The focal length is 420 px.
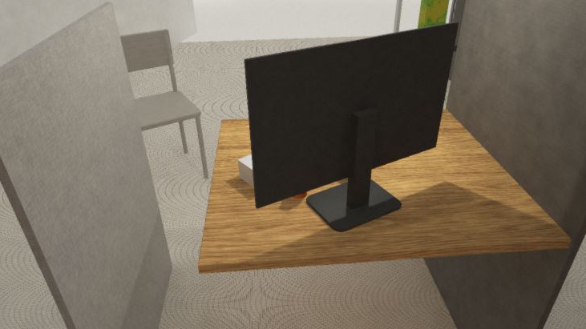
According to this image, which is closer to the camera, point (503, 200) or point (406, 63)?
point (406, 63)

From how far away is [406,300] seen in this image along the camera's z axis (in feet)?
5.93

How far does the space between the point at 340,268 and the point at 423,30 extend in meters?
1.29

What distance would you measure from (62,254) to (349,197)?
70.3 cm

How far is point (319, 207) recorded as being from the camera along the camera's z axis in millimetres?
1111

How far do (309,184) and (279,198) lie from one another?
83 millimetres

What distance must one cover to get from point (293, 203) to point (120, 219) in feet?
1.96

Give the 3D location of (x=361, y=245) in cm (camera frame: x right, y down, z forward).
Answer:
(16.5, 19.4, 99.9)

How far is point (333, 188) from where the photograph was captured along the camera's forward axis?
118.6 cm

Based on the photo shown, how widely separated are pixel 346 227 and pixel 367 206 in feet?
0.35

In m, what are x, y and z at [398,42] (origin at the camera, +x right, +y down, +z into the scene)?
(0.241, -0.279, 0.952)

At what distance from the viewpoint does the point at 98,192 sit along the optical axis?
3.893 ft

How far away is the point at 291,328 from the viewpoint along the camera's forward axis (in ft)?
5.57

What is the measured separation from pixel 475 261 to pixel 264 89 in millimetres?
1089

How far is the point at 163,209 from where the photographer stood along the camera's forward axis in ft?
7.84

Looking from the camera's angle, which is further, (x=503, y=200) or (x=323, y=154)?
(x=503, y=200)

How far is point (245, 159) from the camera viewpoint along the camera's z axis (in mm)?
1230

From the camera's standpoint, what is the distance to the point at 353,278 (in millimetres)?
1921

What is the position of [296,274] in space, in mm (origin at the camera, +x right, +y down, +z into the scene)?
(15, 511, 1948)

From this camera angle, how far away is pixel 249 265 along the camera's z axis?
96.7 cm
